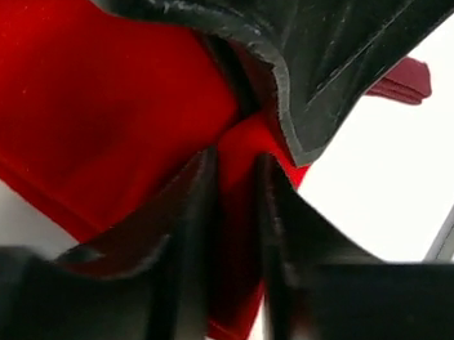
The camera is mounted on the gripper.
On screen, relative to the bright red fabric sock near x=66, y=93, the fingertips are lower.
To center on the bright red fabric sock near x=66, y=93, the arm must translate left.
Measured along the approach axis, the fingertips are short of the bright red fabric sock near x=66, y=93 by 0.7 centimeters.
